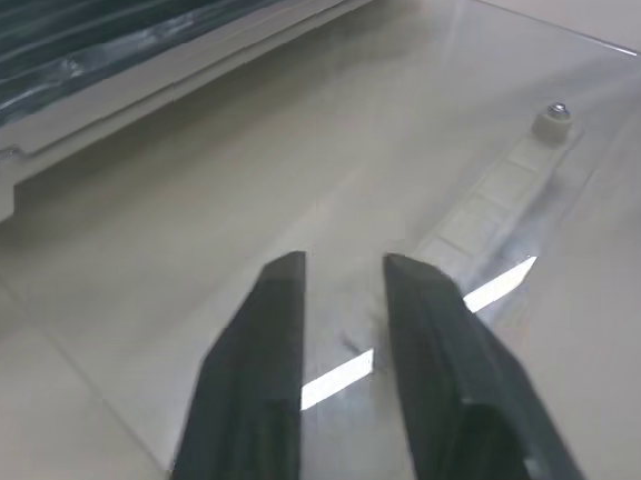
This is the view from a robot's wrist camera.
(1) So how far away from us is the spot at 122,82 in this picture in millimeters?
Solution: 143 mm
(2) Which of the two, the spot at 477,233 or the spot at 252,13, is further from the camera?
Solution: The spot at 252,13
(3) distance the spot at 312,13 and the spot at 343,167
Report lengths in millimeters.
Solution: 75 mm
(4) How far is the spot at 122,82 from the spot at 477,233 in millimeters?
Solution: 127 mm
